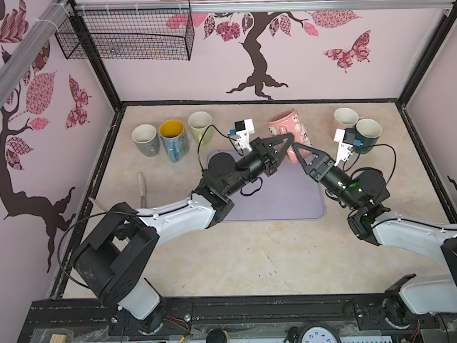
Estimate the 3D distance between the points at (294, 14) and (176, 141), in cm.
57.4
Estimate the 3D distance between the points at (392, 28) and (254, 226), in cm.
81.5
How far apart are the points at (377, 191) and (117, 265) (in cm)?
49.7
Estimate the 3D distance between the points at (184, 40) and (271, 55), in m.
0.393
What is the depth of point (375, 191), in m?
0.619
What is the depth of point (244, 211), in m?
0.935
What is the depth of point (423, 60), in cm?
109.5
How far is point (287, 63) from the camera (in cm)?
116.2
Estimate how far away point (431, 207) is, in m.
0.956
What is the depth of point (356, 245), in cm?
87.6
